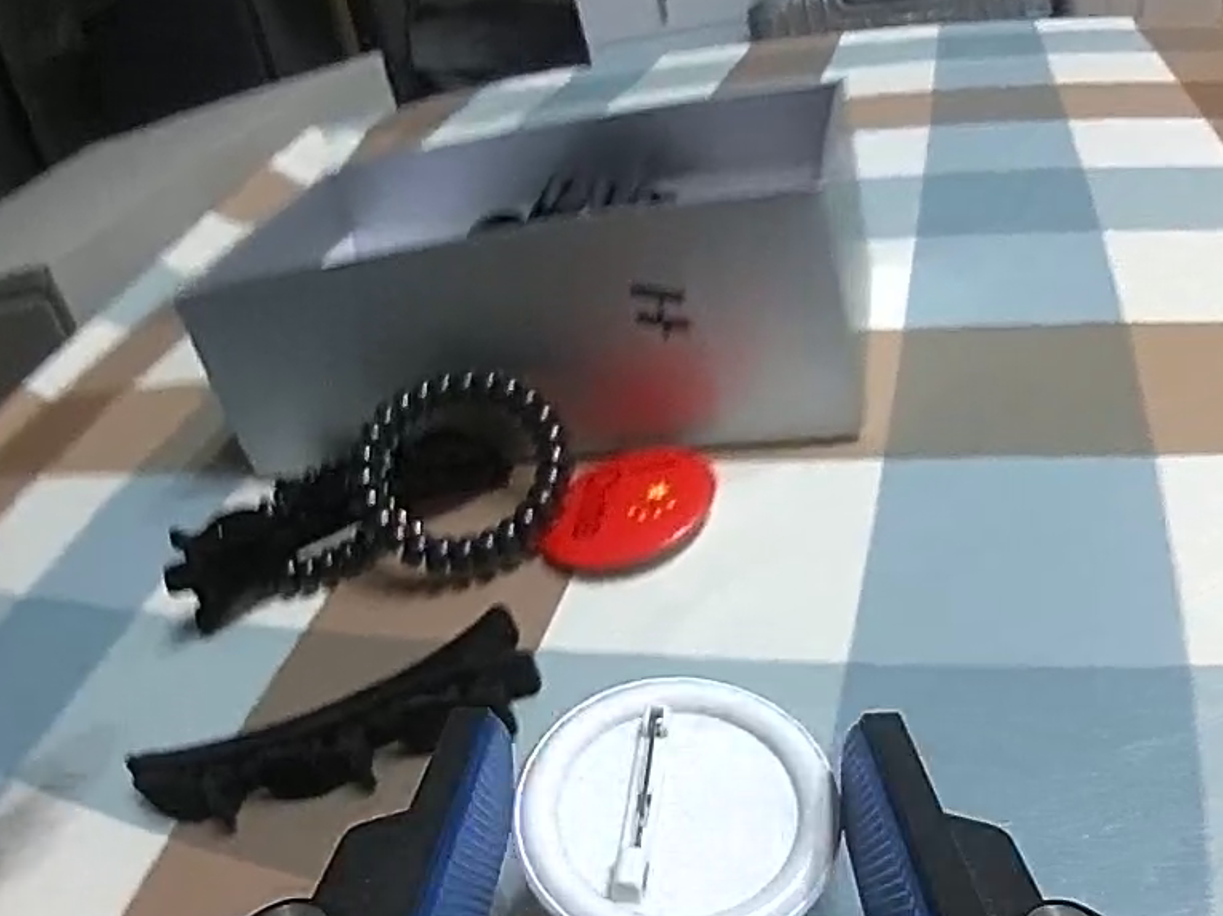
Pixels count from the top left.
For a loop over y counting up from 0 in top-left-origin pixel coordinates, which is reached first, the red round badge at (629,513) or the long black hair clip?
A) the red round badge B) the long black hair clip
A
If the camera were pointing due south, would the long black hair clip be east or west of the white round pin badge at (670,836)?
A) east B) west
A
If a hook dragged the long black hair clip horizontally until it lined up with the picture's centre, would it move right or left?
A) right B) left
A
If a robot cleared objects in order of distance from the camera, farthest first, would the white round pin badge at (670,836) be cleared before the long black hair clip?
A) yes B) no
B
